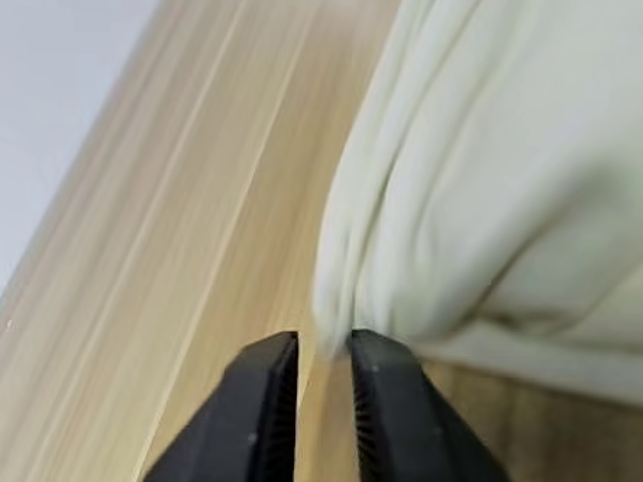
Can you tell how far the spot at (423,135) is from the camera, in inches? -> Depth: 5in.
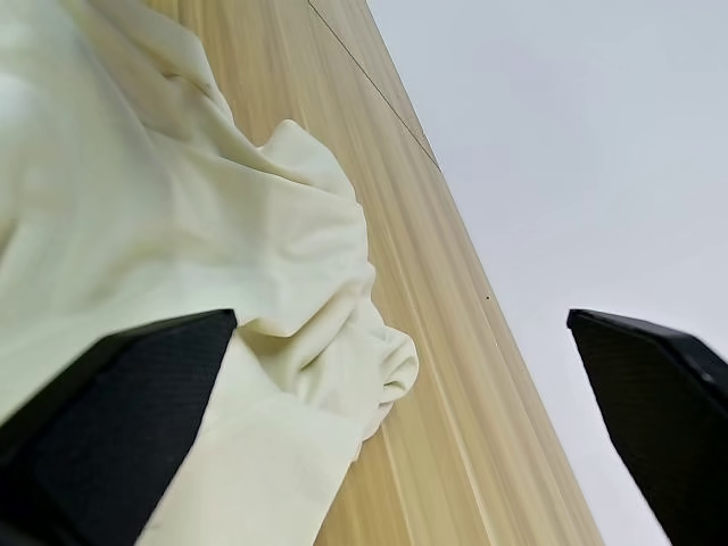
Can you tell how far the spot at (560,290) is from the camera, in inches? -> Depth: 24in.
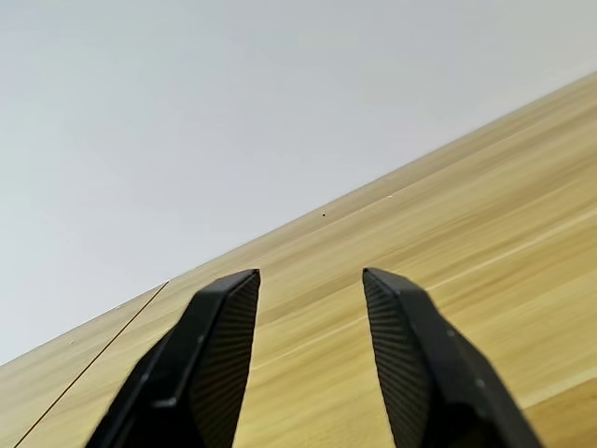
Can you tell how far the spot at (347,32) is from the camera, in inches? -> Depth: 19in.
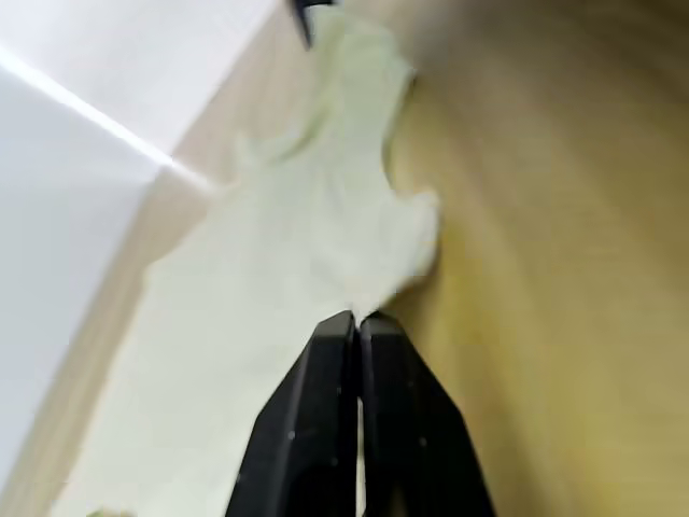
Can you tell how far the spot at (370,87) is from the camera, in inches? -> Depth: 9in.
